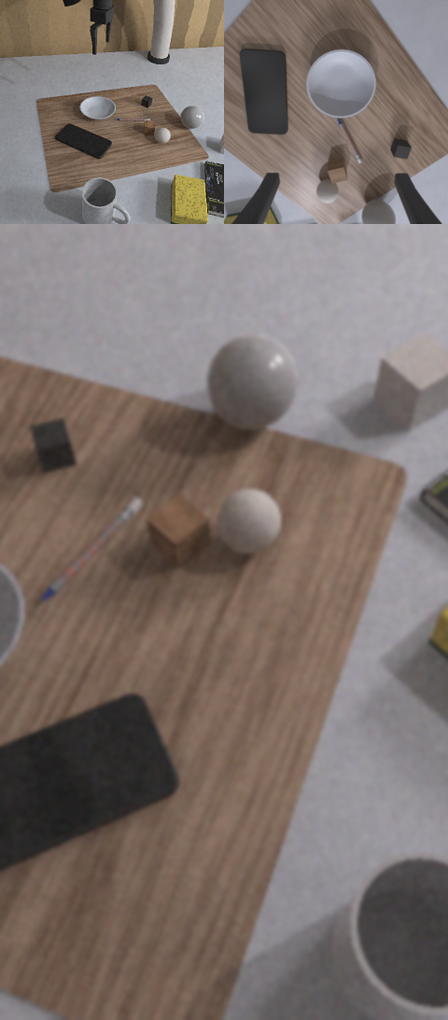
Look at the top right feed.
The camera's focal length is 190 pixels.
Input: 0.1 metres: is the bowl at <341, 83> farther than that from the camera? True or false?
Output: true
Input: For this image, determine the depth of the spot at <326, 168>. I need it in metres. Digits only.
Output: 0.377
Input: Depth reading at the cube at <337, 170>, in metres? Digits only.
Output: 0.343
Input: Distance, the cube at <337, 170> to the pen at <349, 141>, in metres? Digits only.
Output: 0.057
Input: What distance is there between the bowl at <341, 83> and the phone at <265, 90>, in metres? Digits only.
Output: 0.125
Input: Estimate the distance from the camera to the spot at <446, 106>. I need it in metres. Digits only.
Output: 0.334
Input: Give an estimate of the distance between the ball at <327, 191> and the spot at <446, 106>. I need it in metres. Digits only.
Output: 0.262
